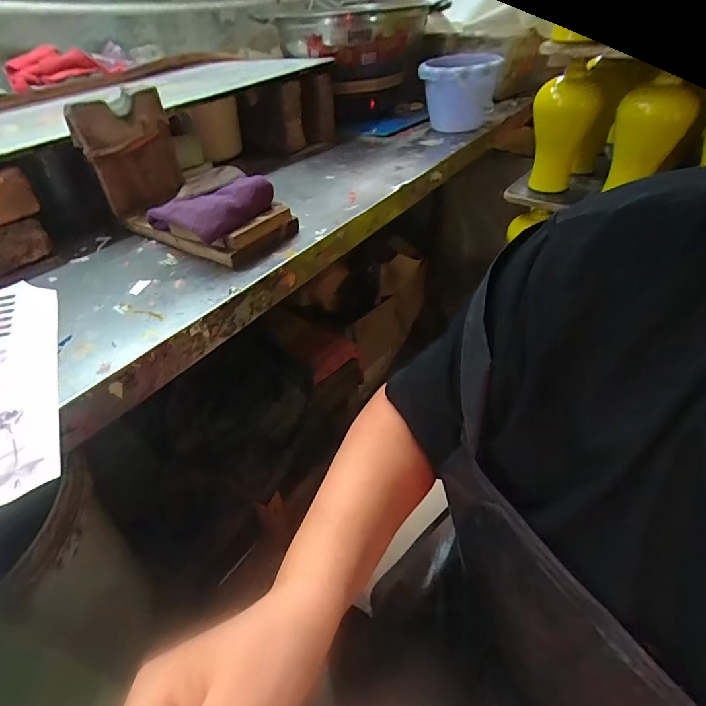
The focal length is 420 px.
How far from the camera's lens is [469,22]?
1.146 m

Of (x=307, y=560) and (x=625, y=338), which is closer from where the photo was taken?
(x=625, y=338)

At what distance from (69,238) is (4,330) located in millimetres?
233

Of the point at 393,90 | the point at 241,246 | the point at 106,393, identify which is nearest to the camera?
the point at 106,393

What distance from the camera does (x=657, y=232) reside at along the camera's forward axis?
19.1 centimetres

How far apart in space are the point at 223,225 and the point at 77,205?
27.1cm

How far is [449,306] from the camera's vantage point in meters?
1.227

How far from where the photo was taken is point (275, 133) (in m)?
0.863

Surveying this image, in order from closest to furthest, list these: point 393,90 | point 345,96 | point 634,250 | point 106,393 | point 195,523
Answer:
point 634,250 < point 106,393 < point 195,523 < point 345,96 < point 393,90

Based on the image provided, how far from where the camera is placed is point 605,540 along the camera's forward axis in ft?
0.703

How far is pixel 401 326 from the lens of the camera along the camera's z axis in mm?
1099

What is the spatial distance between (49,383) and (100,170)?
326mm

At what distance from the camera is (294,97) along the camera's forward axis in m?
0.812

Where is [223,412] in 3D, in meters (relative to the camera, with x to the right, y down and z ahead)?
(-0.214, 0.098, 0.700)

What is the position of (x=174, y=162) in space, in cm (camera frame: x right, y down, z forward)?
(-25.6, -27.3, 60.8)

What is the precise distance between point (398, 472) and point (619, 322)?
18.9 cm

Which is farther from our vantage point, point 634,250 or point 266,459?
point 266,459

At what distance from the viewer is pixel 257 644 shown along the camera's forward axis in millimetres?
207

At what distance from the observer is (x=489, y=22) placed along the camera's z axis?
1.064 m

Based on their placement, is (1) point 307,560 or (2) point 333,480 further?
(2) point 333,480

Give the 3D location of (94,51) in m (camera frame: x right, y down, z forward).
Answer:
(-0.629, -0.734, 1.033)

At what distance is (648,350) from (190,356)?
37.1cm

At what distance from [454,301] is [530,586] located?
1.039 meters
